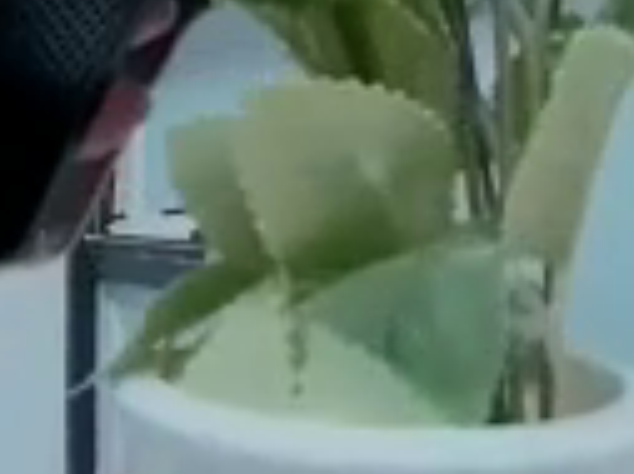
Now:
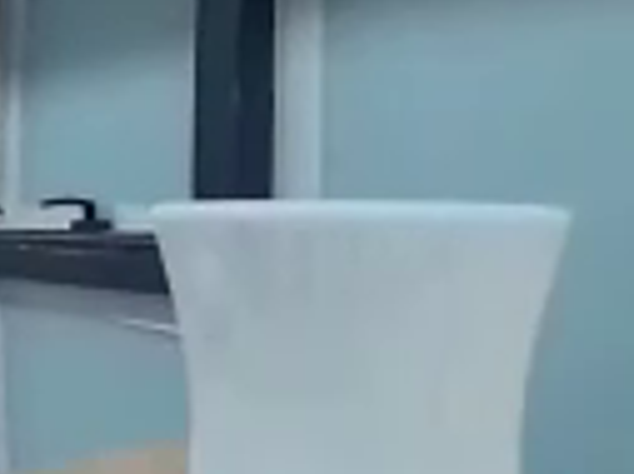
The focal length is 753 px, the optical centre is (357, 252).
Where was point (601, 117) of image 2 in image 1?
out of view
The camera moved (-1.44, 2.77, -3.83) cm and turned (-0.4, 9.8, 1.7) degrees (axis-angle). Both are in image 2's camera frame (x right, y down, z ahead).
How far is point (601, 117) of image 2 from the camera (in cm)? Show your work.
In image 1: out of view, so can't triangulate
Estimated depth ≈ 92.5 cm
